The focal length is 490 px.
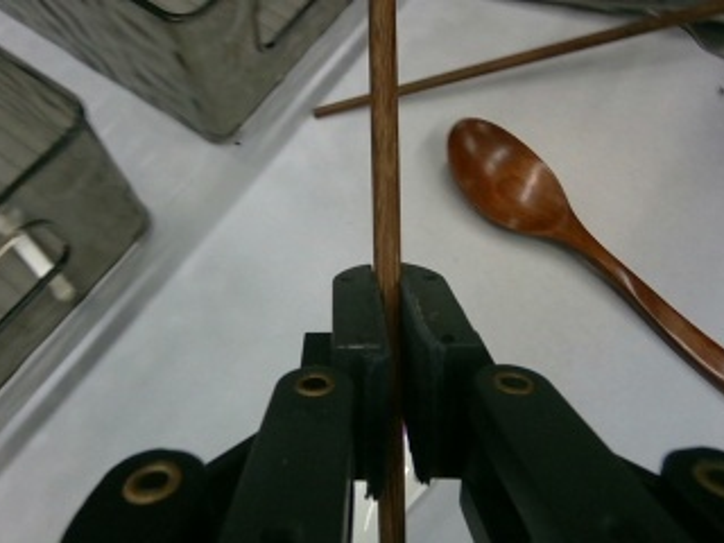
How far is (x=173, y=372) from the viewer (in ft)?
0.652

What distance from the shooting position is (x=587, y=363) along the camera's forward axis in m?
0.215

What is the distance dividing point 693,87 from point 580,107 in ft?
0.221

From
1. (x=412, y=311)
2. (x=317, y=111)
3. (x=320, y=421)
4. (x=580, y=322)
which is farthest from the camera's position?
(x=317, y=111)

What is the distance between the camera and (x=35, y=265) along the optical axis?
0.165 meters

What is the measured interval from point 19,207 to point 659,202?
0.268m

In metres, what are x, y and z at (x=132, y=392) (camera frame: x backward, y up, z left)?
(-0.195, -0.049, 0.093)

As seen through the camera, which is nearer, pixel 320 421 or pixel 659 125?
pixel 320 421

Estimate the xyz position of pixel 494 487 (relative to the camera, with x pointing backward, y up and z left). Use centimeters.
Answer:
(-6.7, -2.9, -1.8)

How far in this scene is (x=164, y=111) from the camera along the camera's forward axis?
9.26 inches

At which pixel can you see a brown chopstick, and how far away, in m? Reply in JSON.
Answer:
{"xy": [385, 170], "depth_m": 0.100}

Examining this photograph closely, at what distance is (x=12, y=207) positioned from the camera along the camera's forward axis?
14.0 centimetres

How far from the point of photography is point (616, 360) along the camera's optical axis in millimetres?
217

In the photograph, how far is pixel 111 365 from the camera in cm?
19.7

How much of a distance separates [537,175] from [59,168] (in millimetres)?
187

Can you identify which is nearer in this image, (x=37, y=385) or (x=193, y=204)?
(x=37, y=385)

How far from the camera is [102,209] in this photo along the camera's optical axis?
179 millimetres

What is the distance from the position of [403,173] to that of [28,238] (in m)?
0.159
